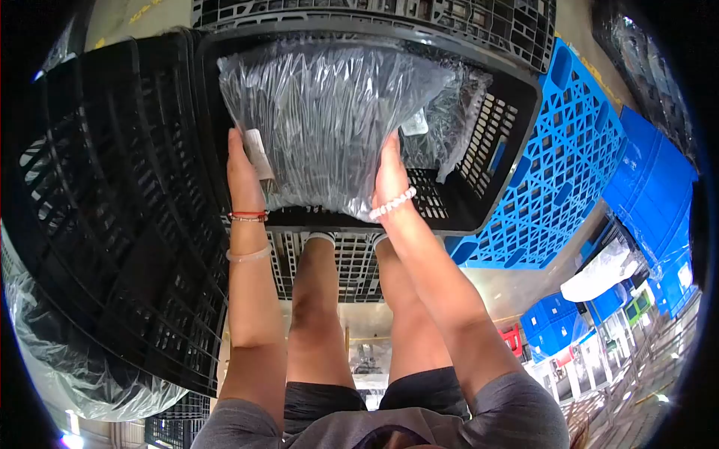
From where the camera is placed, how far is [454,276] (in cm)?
28.6

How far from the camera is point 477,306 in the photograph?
27.8 cm

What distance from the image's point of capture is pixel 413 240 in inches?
11.08

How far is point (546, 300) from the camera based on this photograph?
1.911 meters

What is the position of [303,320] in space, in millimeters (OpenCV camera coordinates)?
(-100, 168, 423)

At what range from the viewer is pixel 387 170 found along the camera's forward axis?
26.3 cm

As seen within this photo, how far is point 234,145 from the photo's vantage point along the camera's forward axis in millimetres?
244

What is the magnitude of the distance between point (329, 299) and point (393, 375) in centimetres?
21.9

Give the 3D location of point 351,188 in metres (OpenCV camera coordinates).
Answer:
(-0.004, -0.061, 0.305)

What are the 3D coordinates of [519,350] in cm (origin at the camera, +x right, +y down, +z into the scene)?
(235.5, 166.7, 237.2)

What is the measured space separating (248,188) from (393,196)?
0.574 ft

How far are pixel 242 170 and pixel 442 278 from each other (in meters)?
0.290

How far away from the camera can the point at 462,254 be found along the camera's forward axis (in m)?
1.049

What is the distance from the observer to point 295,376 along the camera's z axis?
1.252 ft

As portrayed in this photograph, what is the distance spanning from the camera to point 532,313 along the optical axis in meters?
2.080

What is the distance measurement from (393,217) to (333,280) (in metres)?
0.316
